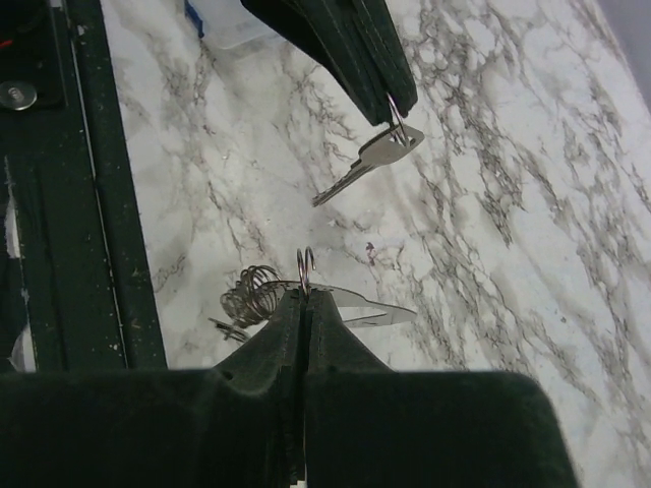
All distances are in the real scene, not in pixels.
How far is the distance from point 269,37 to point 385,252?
0.255 meters

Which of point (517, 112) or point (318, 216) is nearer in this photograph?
point (318, 216)

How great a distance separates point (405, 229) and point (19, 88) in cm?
38.4

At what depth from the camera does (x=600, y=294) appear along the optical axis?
1.562ft

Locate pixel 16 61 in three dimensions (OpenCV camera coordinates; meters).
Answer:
(-0.281, -0.167, 0.355)

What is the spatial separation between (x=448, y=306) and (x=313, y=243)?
0.511 feet

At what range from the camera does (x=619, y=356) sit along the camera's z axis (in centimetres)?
46.1

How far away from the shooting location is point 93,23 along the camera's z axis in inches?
15.62

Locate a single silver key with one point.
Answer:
[371,157]

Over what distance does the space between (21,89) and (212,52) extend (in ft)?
0.580

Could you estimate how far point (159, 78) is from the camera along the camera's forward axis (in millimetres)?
394

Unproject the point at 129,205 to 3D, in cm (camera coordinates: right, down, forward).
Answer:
(-18.2, -3.8, 36.2)

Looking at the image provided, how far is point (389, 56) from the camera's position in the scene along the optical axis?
11.4cm

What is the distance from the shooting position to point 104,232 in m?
0.350

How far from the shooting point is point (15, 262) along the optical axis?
32.0 centimetres

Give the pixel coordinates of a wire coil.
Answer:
[252,290]

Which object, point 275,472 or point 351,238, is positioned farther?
point 351,238

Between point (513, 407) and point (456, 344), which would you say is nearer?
point (513, 407)

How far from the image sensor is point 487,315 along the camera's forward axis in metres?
0.427
